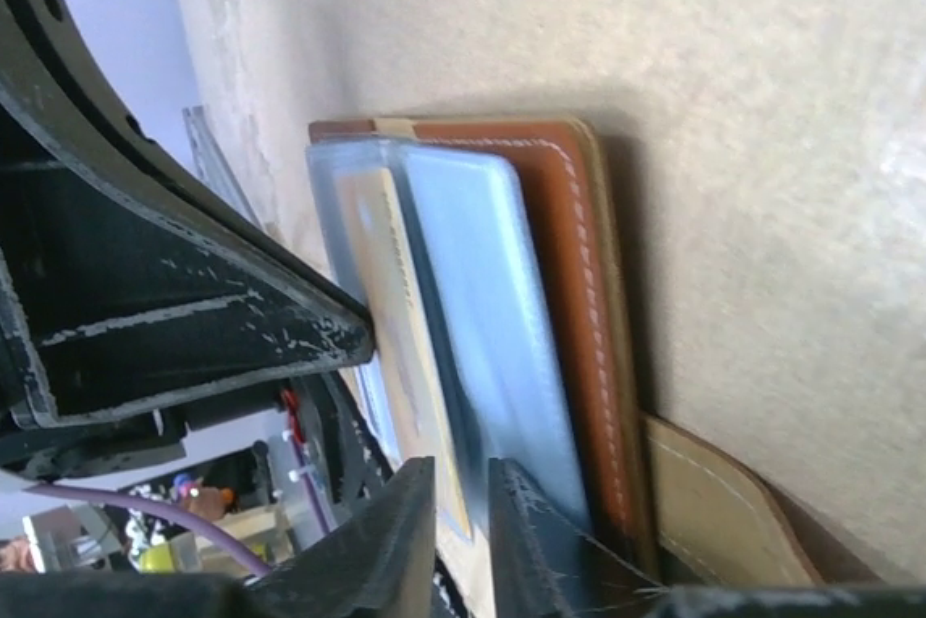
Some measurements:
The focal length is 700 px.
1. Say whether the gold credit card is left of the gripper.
Yep.
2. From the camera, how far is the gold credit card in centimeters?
The gold credit card sits about 16cm away.
